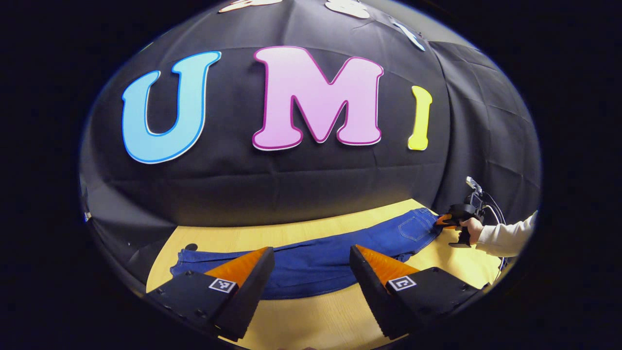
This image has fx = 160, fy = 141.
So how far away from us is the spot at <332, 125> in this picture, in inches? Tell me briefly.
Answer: 14.4 inches from the camera.
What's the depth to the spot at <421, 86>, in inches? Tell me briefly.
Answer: About 15.8 inches.
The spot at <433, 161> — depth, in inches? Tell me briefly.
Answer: Its depth is about 23.4 inches.
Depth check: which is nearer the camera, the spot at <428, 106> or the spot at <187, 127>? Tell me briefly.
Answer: Closer: the spot at <187, 127>
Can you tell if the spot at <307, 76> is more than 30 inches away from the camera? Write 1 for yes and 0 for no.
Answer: 0
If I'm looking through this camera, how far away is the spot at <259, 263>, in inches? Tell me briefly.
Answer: The camera is 4.2 inches from the spot at <259, 263>.
